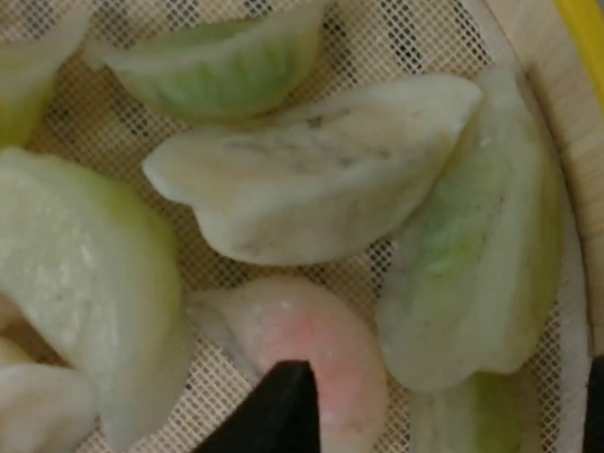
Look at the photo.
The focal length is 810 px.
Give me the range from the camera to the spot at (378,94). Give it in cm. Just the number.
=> 14.1
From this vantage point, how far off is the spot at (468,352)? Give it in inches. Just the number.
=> 5.1
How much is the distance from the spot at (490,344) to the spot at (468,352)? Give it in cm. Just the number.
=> 0.4
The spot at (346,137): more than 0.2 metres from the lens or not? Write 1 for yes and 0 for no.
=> 0
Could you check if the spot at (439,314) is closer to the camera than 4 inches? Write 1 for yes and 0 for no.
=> 0
